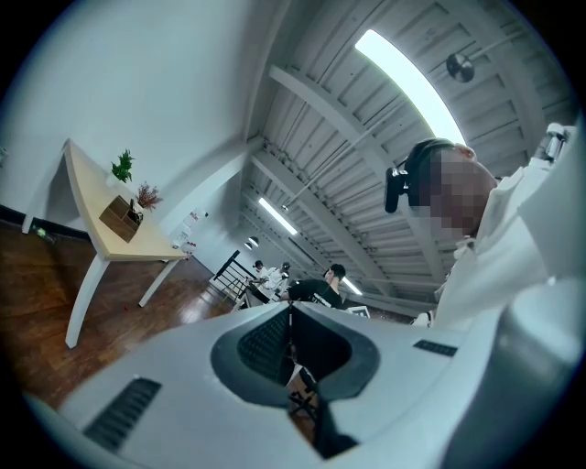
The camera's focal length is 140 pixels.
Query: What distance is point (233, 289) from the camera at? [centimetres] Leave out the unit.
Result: 349.9
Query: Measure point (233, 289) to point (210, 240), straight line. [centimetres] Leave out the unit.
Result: 207.1
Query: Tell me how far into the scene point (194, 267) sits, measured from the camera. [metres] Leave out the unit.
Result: 3.406
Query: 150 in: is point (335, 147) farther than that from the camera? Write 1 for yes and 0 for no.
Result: 0
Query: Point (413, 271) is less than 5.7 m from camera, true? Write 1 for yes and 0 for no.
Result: 1
